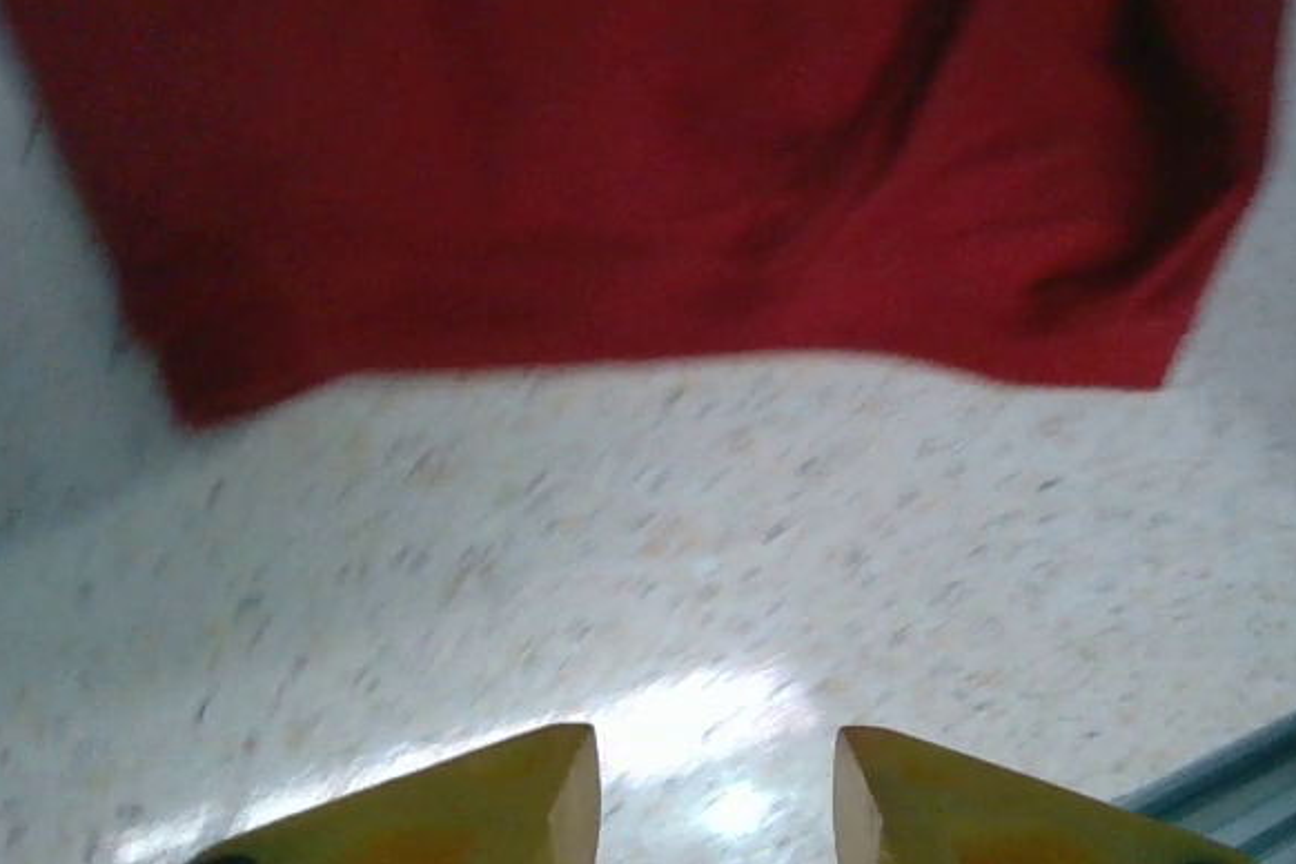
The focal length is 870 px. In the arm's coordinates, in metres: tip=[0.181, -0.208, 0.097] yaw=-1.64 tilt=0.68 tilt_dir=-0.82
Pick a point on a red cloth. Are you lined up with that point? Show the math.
Red cloth: at (368, 145)
Going straight down, the gripper lands at: (499, 631)
Gap right in the picture ≈ -0.026 m
Gap up in the picture ≈ 0.089 m
Picture right, in the arm's axes = (cos(yaw), sin(yaw)) = (cos(-1.64), sin(-1.64)) = (-0.069, -0.998)
Picture up, in the arm's axes = (-sin(yaw), cos(yaw)) = (0.998, -0.069)
Move = gap right * picture right + gap up * picture up = -0.026 * (-0.069, -0.998) + 0.089 * (0.998, -0.069) = (0.091, 0.020) m
Goal = tip + move = (0.181, -0.208) + (0.091, 0.020) = (0.272, -0.188) m
Length of the move = sqrt(0.091^2 + 0.020^2) = 0.093 m
Lined up (within 0.02 m)? 0.093 >= 0.02, so no
